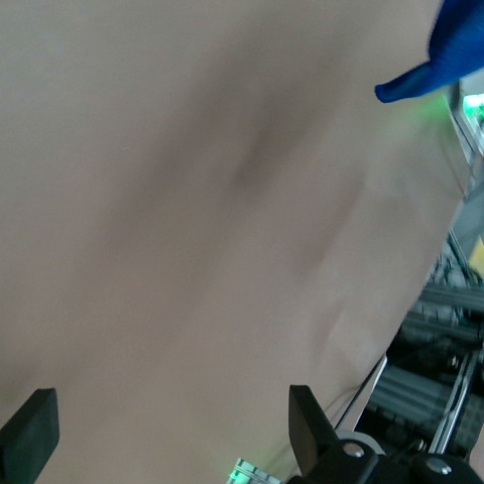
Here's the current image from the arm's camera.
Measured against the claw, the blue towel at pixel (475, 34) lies right.
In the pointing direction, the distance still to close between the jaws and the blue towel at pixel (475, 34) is 0.15 m.
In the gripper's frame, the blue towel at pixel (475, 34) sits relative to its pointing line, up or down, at 0.21 m up.
